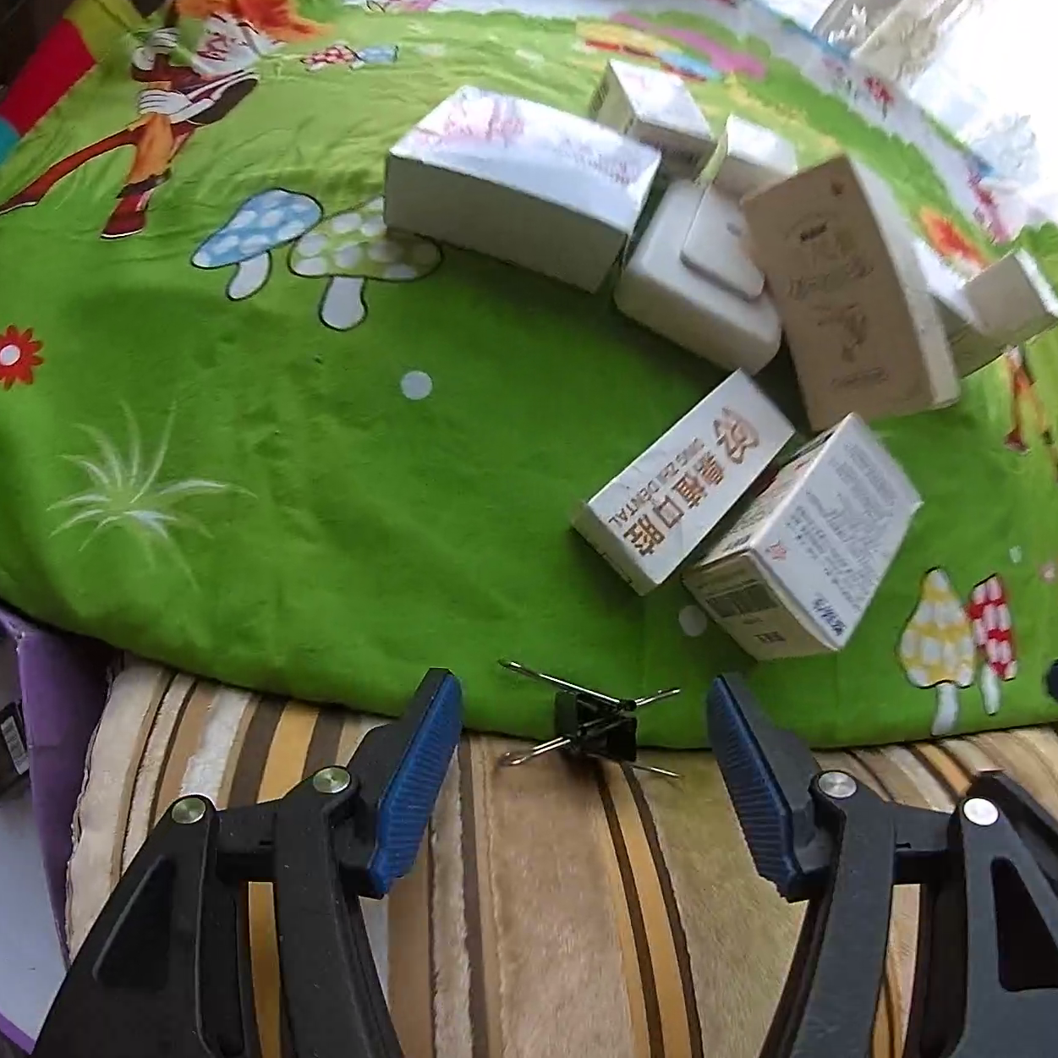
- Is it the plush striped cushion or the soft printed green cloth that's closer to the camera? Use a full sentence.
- Looking at the plush striped cushion and the soft printed green cloth, the camera sits closer to the plush striped cushion.
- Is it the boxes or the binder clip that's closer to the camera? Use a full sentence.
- Looking at the boxes and the binder clip, the camera sits closer to the binder clip.
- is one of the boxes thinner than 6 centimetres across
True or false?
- True.
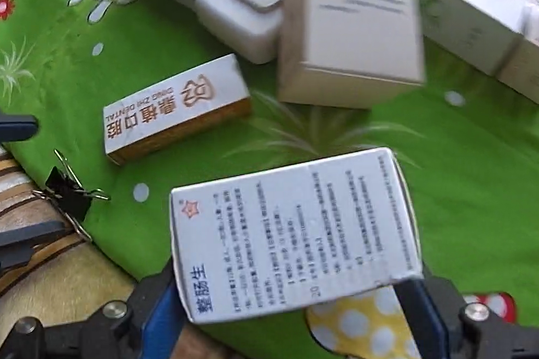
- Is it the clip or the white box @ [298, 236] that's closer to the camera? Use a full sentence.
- Looking at the clip and the white box @ [298, 236], the camera sits closer to the white box.
